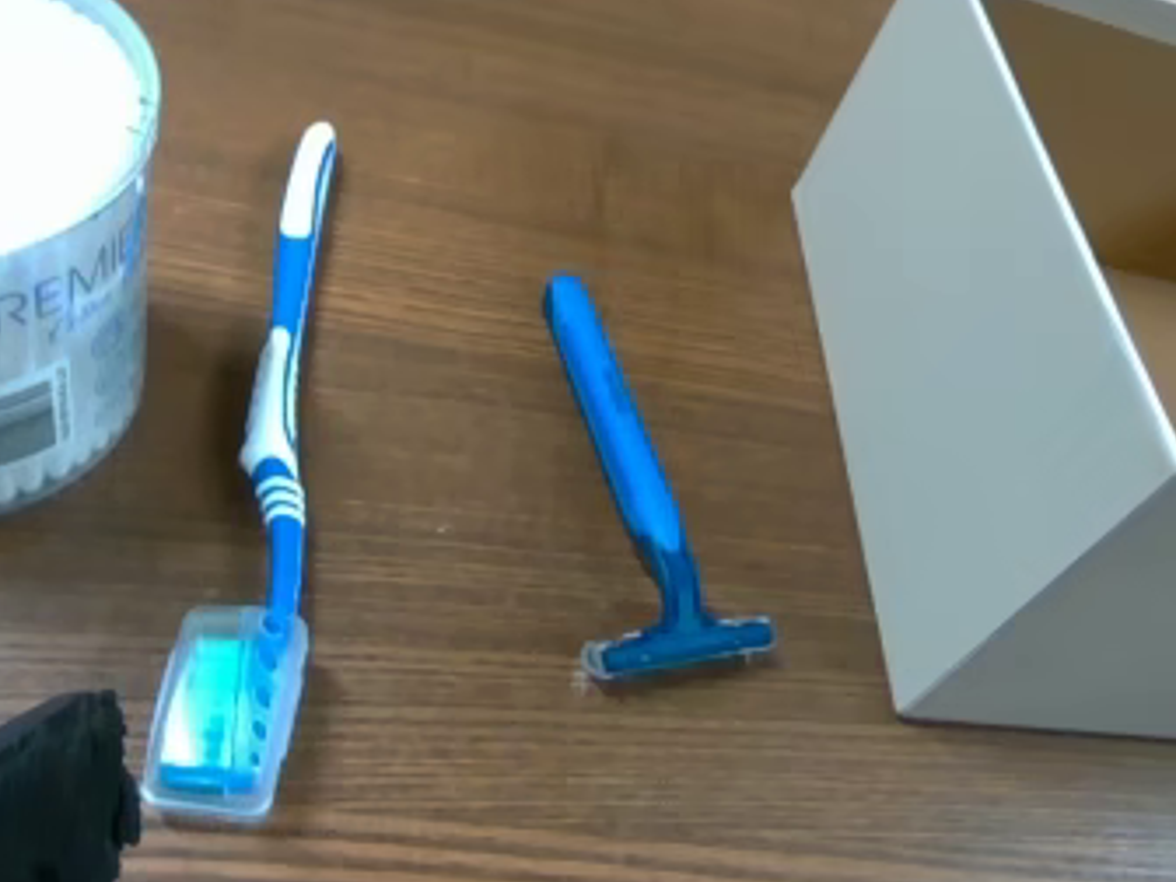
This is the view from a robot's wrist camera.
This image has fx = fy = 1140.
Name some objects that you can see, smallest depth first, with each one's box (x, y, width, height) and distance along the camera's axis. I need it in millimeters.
- blue toothbrush: [144, 122, 192, 700], 209 mm
- blue razor: [542, 273, 235, 409], 252 mm

